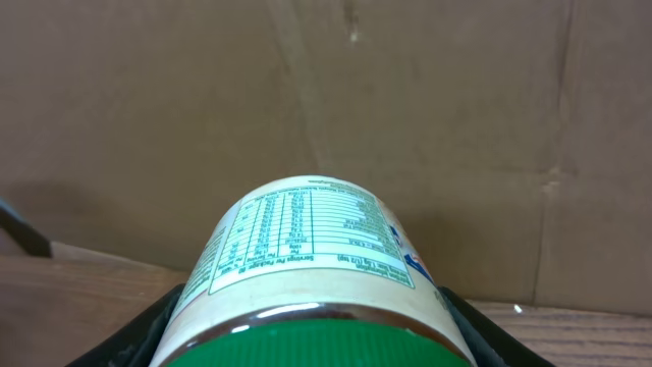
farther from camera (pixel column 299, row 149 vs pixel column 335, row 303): pixel column 299, row 149
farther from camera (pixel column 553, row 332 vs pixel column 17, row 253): pixel column 17, row 253
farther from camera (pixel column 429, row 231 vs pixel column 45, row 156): pixel column 45, row 156
